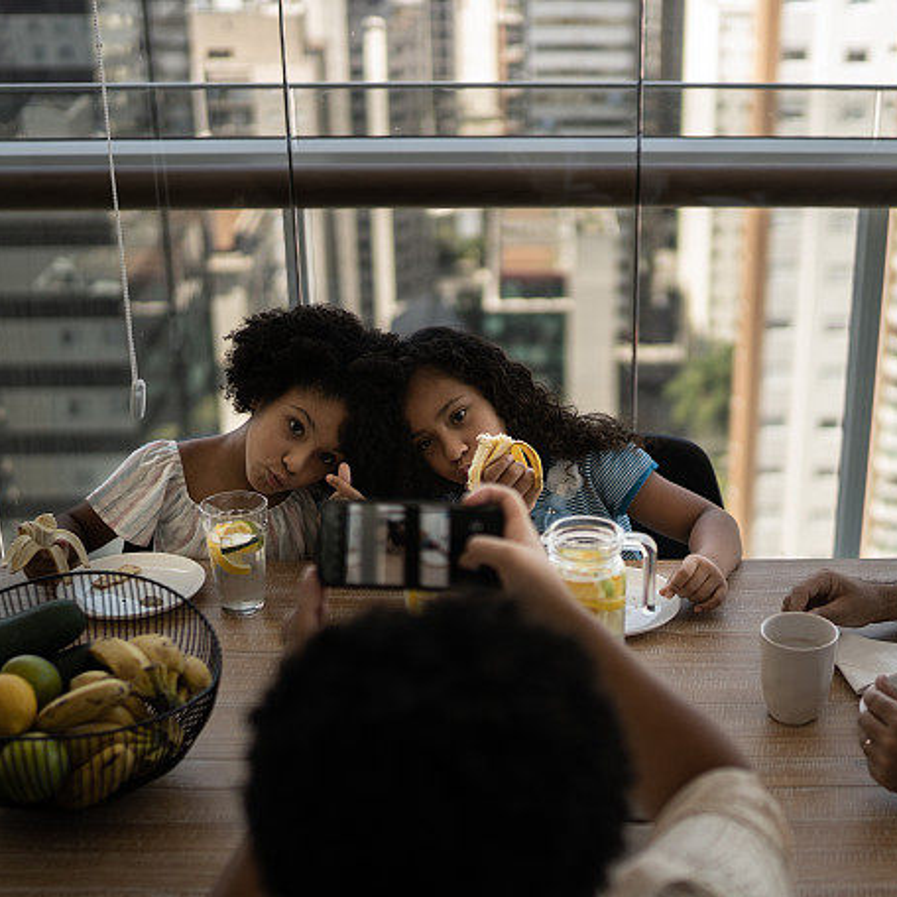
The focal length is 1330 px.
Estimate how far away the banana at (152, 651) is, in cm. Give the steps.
Edges: (139, 635), (180, 671)
Physical size: about 5.7 cm
Apparent size = sqrt((180 - 139)^2 + (671 - 635)^2) = 55 px
Depth = focal length * physical size / apparent size = 1330 * 5.7 / 55 = 137.8 cm
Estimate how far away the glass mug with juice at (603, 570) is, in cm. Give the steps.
Edges: (557, 520), (650, 612)
Physical size: about 15.6 cm
Apparent size = sqrt((650 - 557)^2 + (612 - 520)^2) = 131 px
Depth = focal length * physical size / apparent size = 1330 * 15.6 / 131 = 158.4 cm
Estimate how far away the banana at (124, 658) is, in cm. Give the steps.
Edges: (94, 641), (146, 678)
Physical size: about 6.5 cm
Apparent size = sqrt((146 - 94)^2 + (678 - 641)^2) = 64 px
Depth = focal length * physical size / apparent size = 1330 * 6.5 / 64 = 135.1 cm
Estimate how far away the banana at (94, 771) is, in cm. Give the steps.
Edges: (61, 801), (135, 754)
Physical size: about 8.4 cm
Apparent size = sqrt((135 - 61)^2 + (801 - 754)^2) = 88 px
Depth = focal length * physical size / apparent size = 1330 * 8.4 / 88 = 127.0 cm
